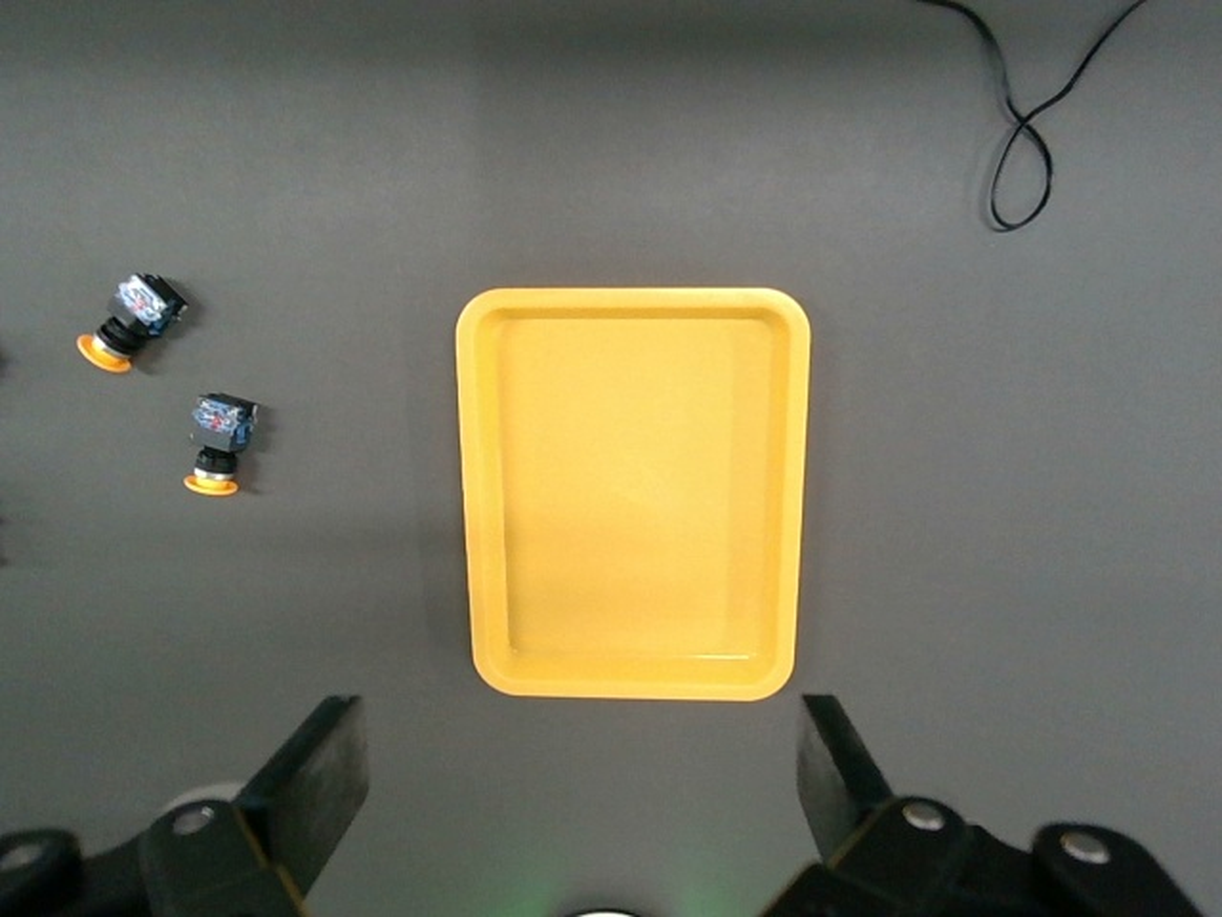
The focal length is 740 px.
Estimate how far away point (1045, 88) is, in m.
0.527
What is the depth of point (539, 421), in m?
0.596
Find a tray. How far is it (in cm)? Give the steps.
Location: (634, 419)
Edges: (632, 289), (632, 696)
Size in pixels = 696 − 289 = 407 px
Real size ≈ 33.3 cm
Depth = focal length × real size ÷ size in pixels = 740 × 33.3 ÷ 407 = 60.5 cm
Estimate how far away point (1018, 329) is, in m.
0.564
